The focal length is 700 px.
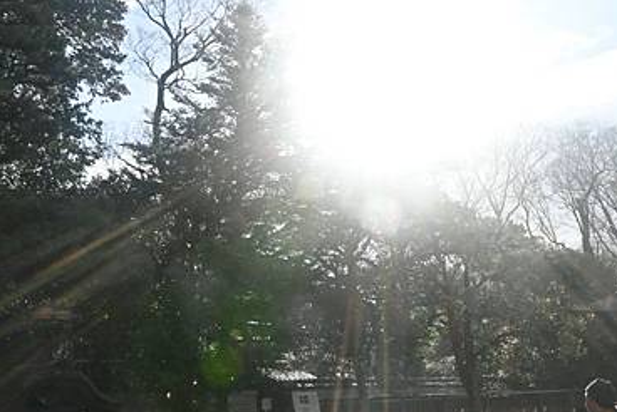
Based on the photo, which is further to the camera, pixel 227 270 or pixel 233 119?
pixel 233 119

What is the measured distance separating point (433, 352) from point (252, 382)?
1180 centimetres

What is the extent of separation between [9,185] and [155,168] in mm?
8916

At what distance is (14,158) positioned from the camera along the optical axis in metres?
13.8

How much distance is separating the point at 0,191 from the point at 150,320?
684 cm

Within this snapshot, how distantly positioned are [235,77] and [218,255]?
7643mm

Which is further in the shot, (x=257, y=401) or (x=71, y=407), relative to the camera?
(x=257, y=401)

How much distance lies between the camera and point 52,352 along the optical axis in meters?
15.0

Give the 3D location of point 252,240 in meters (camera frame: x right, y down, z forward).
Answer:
(-1.72, 1.05, 21.44)

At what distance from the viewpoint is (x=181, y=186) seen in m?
21.7

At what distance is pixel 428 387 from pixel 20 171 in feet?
76.5

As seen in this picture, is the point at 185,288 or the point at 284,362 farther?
the point at 284,362

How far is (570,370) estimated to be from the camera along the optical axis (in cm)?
2668

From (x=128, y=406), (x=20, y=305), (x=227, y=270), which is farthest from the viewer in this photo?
(x=227, y=270)

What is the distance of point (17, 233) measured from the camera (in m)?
12.1

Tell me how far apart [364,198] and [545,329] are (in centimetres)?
772

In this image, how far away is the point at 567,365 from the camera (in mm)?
26616

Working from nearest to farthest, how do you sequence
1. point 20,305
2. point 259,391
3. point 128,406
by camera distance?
point 20,305 < point 128,406 < point 259,391

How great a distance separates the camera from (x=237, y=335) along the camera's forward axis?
20.7 m

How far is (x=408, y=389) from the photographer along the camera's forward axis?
1246 inches

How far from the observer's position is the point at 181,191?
21.5 m

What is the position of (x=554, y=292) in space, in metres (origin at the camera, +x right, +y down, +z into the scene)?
(8.93, 3.14, 25.49)

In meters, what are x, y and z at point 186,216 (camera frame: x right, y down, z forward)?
(-3.74, 0.33, 21.58)
